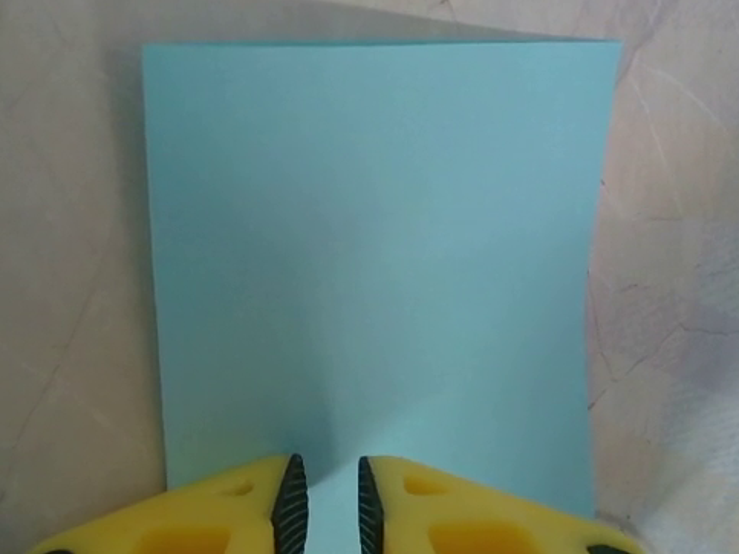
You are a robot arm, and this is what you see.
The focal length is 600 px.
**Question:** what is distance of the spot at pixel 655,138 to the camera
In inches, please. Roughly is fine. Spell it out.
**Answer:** Five inches

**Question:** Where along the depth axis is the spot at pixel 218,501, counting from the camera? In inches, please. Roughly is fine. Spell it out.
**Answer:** Three inches

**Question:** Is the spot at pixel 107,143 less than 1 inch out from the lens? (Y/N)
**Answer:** N

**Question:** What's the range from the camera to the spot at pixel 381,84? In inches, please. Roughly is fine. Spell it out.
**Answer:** Three inches

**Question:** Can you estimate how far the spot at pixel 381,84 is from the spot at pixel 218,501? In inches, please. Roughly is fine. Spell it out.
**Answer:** Two inches

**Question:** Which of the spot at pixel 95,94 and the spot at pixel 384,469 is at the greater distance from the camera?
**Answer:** The spot at pixel 384,469

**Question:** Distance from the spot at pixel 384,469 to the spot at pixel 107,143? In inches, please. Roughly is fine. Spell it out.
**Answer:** Two inches

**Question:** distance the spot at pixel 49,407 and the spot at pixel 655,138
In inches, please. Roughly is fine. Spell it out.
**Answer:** Five inches

